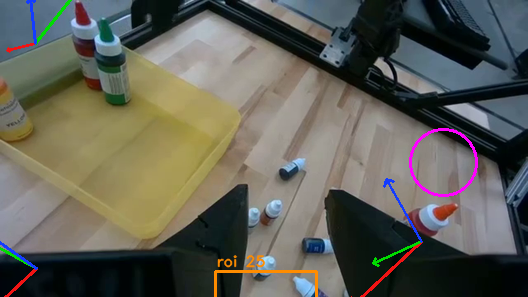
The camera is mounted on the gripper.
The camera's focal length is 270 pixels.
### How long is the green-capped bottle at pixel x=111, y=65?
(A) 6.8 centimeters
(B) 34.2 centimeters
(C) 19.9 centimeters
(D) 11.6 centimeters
D

